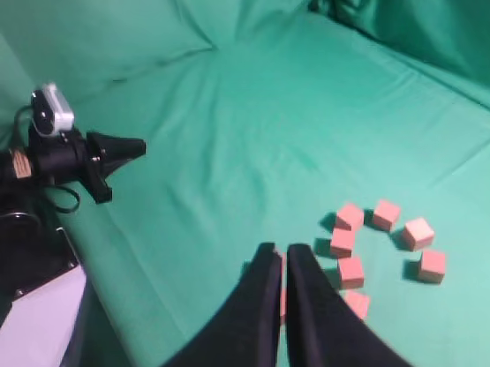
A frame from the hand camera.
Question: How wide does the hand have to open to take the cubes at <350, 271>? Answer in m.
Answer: 0.031 m

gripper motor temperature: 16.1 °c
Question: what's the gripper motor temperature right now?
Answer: 16.1 °c

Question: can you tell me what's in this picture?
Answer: several small pinkish-red cubes are scattered on a green surface, with a dark gripper at the bottom and a black robotic-looking device off to the left.

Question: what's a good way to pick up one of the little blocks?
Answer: line the fingers up with two opposite flat sides and squeeze gently so you don't bump its neighbors.

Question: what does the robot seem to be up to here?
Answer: probably picking up small cubes

